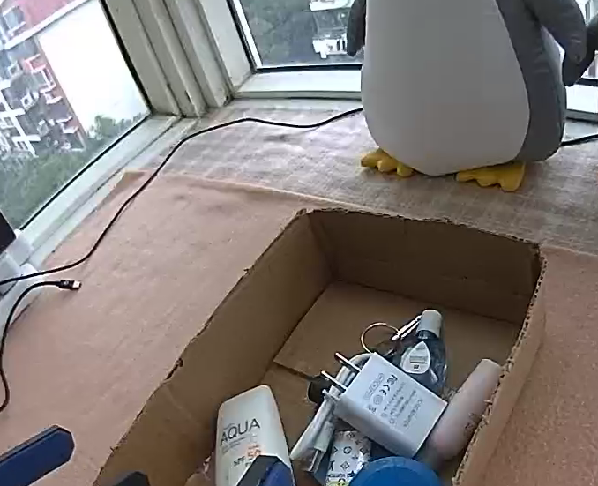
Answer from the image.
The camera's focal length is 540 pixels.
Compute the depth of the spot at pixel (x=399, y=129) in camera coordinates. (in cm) 43.7 centimeters
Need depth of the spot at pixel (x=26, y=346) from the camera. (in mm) 502 millimeters
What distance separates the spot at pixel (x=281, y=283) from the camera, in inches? 13.8 inches
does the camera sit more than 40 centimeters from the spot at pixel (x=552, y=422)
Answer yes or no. No
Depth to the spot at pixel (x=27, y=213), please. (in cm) 66.0 centimeters
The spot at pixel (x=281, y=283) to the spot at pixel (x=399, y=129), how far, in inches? 6.8 inches
